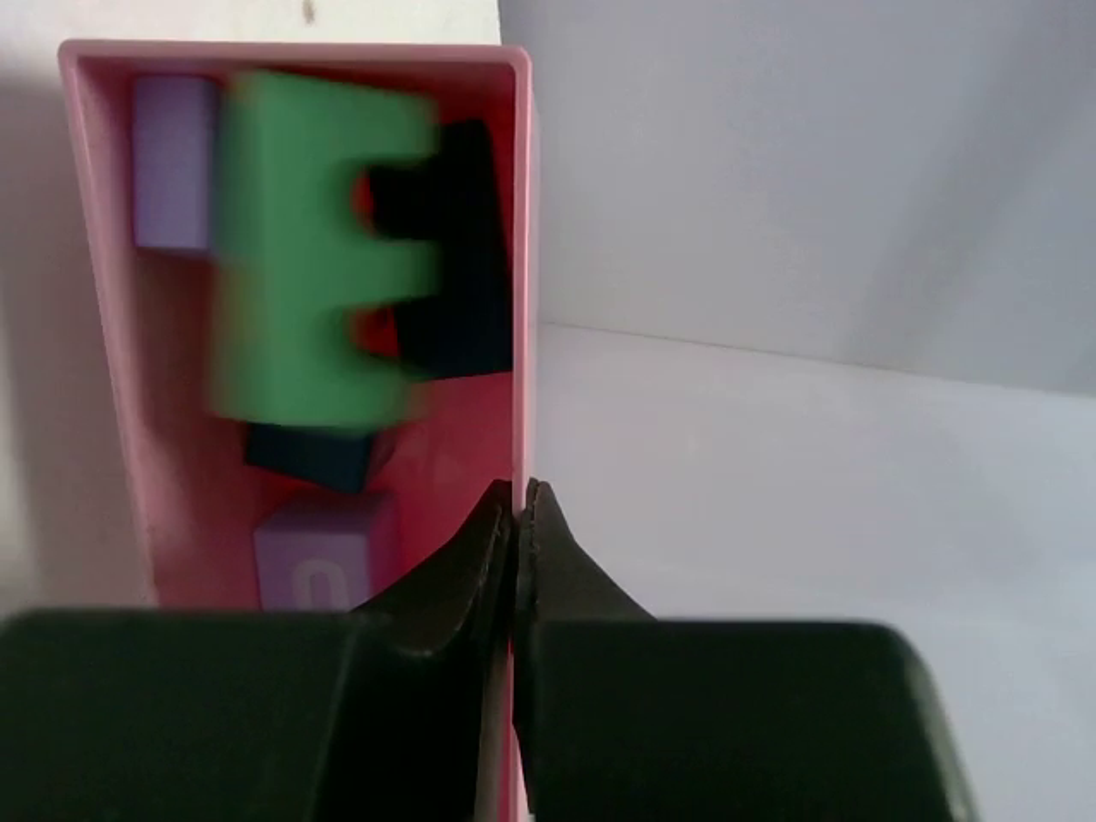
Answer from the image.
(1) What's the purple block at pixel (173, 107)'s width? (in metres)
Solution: 0.013 m
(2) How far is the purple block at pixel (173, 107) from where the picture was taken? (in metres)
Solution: 0.110 m
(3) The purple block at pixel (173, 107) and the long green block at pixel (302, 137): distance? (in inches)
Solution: 0.9 in
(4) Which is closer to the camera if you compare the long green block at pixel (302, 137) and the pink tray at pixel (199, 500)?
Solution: the long green block
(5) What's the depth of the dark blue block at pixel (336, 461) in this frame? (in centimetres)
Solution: 15.5 cm
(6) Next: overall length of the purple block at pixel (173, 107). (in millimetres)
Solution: 28 mm
